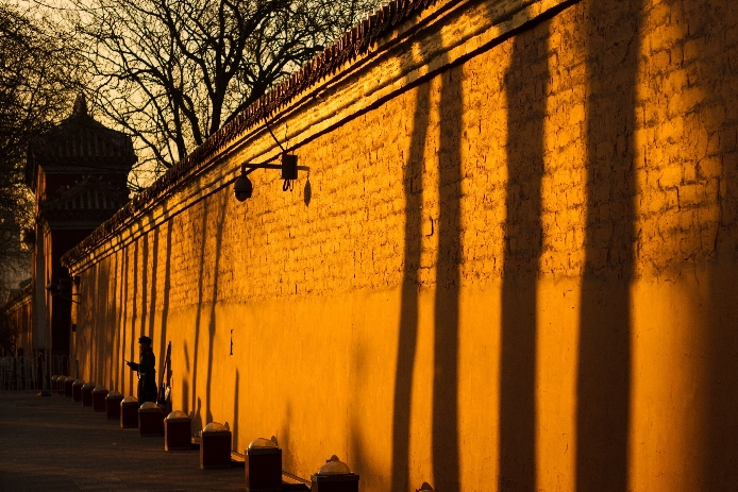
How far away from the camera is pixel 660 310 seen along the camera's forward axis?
7.12m

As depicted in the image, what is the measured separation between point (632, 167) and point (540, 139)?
4.32ft

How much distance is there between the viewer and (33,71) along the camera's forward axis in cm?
1965

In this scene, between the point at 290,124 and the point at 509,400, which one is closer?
the point at 509,400

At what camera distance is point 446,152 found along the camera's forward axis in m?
10.6

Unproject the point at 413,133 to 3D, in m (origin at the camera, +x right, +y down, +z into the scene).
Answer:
(0.36, -0.91, 11.34)

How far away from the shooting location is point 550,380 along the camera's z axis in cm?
849

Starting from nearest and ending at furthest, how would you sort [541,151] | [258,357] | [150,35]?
[541,151] < [258,357] < [150,35]

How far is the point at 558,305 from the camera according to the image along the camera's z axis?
27.6ft

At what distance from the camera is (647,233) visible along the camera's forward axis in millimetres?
7324

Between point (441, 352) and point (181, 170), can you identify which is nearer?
point (441, 352)

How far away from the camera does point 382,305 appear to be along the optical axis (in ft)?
39.5

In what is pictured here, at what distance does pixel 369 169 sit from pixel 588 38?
15.2 ft

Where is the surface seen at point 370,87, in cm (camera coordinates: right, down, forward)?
(2, -141, 1246)

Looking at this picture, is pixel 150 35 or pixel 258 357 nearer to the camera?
pixel 258 357

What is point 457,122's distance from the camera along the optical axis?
33.9 ft

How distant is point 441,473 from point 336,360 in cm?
319

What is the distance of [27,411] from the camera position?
30864 mm

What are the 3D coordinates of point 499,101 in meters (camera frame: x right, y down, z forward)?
(0.89, -0.99, 9.50)

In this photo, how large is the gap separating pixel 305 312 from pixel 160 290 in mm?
11585

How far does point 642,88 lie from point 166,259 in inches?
727

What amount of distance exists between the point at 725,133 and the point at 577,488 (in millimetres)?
2469

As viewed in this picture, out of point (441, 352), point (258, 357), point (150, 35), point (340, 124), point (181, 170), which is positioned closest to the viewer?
point (441, 352)
